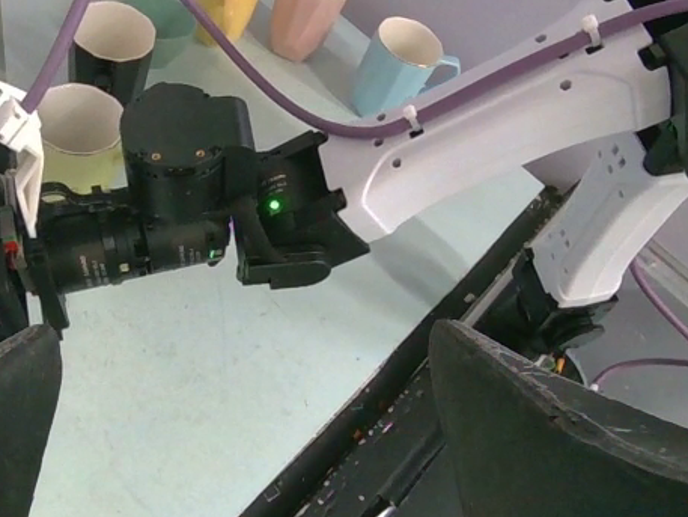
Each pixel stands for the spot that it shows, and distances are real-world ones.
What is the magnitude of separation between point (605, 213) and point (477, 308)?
0.26m

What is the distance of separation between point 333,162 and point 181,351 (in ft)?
0.92

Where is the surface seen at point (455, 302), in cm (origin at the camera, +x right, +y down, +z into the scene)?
(11.9, 4.8, 73.8)

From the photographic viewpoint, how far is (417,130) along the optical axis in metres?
0.37

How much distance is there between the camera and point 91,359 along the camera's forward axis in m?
0.54

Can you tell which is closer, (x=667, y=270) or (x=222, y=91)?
(x=222, y=91)

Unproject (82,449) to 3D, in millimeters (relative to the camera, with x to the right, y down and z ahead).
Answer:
(-212, 155, 498)

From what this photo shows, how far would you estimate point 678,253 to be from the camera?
35.52 inches

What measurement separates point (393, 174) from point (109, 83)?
0.36 meters

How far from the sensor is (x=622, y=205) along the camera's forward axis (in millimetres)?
470

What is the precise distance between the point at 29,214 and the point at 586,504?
1.017 feet

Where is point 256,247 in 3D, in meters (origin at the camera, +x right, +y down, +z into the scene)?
(-0.052, -0.006, 0.377)

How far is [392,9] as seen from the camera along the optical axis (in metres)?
0.95

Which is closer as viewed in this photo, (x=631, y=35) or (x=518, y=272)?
(x=631, y=35)

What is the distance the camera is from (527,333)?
659 millimetres

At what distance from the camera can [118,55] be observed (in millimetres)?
623

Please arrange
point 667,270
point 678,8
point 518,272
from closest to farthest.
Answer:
1. point 678,8
2. point 518,272
3. point 667,270

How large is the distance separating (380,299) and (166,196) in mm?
397

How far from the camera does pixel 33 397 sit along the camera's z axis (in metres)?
0.12

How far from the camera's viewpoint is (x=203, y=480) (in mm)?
526

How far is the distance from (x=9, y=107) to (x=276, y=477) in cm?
38.8

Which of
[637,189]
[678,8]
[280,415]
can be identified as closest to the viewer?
[678,8]

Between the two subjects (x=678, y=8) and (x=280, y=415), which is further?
(x=280, y=415)
